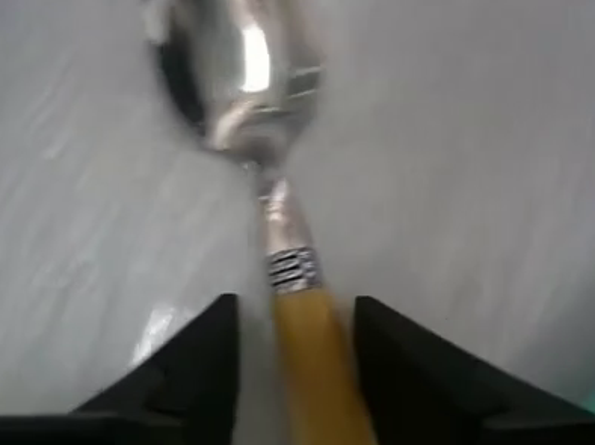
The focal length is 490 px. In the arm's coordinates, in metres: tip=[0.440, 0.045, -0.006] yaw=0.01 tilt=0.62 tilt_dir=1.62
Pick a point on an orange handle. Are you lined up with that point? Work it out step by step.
Orange handle: at (311, 353)
Going straight down, the gripper lands at: (297, 319)
Error right in the picture: about 0.002 m
Error up in the picture: about -0.008 m
Picture right, in the arm's axes = (cos(yaw), sin(yaw)) = (cos(0.01), sin(0.01)) = (1.000, 0.010)
Picture up, in the arm's axes = (-sin(yaw), cos(yaw)) = (-0.010, 1.000)
Move = error right * picture right + error up * picture up = 0.002 * (1.000, 0.010) + (-0.008) * (-0.010, 1.000) = (0.002, -0.008) m
New position = tip + move = (0.440, 0.045) + (0.002, -0.008) = (0.442, 0.037) m
Length of the move = sqrt(0.002^2 + (-0.008)^2) = 0.008 m
Lined up (within 0.02 m)? 0.008 < 0.02, so yes
